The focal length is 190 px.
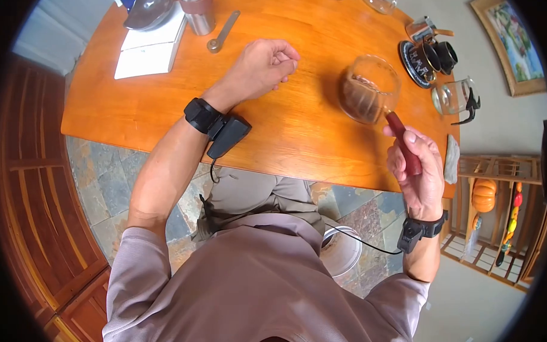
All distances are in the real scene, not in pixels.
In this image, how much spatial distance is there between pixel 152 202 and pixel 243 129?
0.167 meters

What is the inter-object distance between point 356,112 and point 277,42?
0.496 feet

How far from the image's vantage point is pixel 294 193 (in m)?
0.485

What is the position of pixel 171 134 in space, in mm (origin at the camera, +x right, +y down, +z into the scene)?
(-138, -48, 220)

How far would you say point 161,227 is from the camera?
0.239 m

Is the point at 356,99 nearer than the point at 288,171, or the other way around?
the point at 356,99

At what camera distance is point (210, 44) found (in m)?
0.244

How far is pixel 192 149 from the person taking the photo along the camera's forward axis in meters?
0.233

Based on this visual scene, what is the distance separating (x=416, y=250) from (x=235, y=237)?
0.354 m

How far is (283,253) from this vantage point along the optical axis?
1.190ft

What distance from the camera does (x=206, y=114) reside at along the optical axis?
0.215 m

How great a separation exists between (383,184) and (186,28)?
50.2cm

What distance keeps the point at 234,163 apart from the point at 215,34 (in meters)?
0.245

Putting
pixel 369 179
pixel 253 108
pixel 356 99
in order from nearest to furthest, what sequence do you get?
pixel 356 99
pixel 253 108
pixel 369 179

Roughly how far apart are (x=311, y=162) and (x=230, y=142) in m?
0.140

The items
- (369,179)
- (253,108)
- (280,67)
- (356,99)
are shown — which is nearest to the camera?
(356,99)

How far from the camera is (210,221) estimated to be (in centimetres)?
41.4

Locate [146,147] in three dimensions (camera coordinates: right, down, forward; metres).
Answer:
(-0.219, -0.038, 0.263)

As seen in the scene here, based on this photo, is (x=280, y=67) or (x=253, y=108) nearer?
(x=280, y=67)

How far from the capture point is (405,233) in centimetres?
19.8

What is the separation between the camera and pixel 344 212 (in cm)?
113.1

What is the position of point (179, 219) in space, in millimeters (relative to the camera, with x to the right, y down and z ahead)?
(-570, 297, 993)

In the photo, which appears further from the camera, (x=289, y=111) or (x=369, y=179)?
(x=369, y=179)
